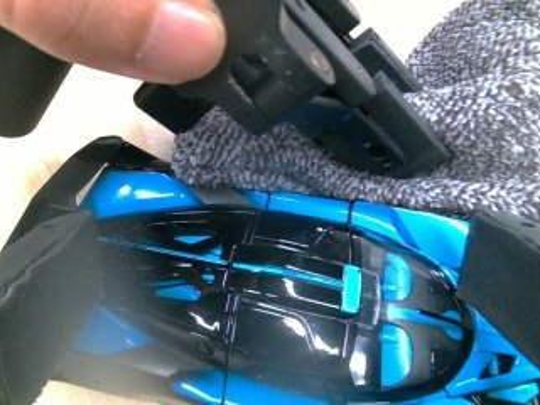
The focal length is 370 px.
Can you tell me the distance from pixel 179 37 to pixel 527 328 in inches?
3.14

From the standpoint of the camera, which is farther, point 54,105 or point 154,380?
point 54,105

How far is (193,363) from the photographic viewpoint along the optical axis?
0.085 m

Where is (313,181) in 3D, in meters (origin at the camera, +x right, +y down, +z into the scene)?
(0.013, -0.006, 0.111)

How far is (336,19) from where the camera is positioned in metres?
0.106

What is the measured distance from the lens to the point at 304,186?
112 millimetres

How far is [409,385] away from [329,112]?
0.212ft

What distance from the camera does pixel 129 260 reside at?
0.308 ft

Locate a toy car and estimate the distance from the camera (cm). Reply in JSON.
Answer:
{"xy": [269, 296], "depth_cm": 8.5}

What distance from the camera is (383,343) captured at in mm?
87

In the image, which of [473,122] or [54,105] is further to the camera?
[54,105]

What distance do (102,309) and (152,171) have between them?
4.2cm

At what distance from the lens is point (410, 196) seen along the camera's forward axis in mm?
110

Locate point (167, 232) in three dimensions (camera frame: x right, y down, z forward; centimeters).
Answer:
(-2.8, 0.8, 9.9)

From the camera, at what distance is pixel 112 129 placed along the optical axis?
6.22 inches

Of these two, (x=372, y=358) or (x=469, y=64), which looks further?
(x=469, y=64)

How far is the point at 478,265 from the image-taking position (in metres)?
0.081

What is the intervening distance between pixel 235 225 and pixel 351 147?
0.037 m
